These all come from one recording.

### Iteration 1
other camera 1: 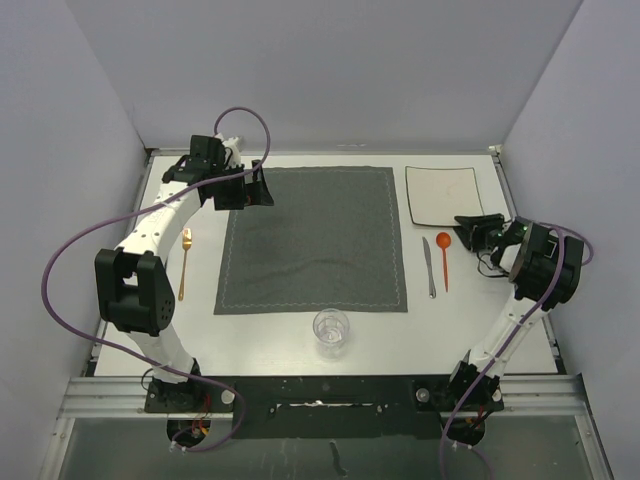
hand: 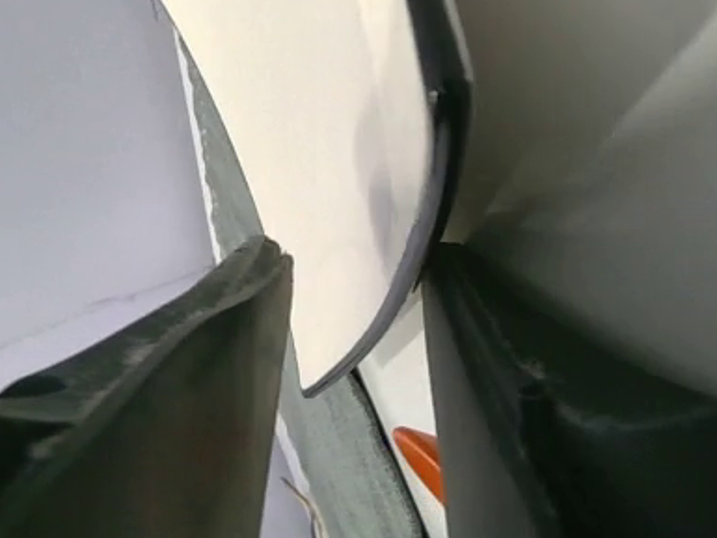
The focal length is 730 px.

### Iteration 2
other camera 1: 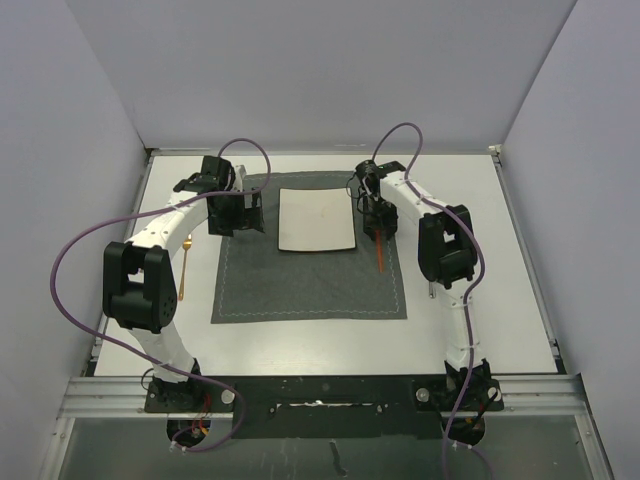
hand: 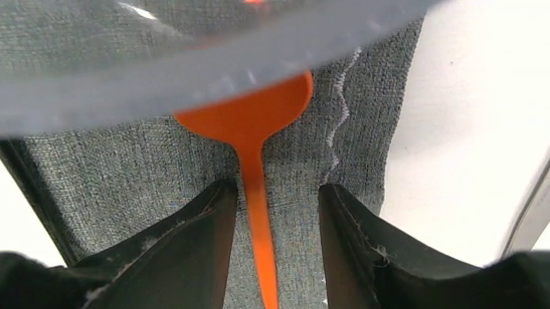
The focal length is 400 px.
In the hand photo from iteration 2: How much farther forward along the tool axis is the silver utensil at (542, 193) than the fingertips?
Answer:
0.6 inches
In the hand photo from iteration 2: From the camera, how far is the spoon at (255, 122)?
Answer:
5.0 inches
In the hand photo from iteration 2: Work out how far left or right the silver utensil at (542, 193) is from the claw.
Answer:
4.8 inches to the right
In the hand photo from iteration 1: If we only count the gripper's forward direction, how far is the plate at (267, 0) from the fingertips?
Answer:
2.0 inches
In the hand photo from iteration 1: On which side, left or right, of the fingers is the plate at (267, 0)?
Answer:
left
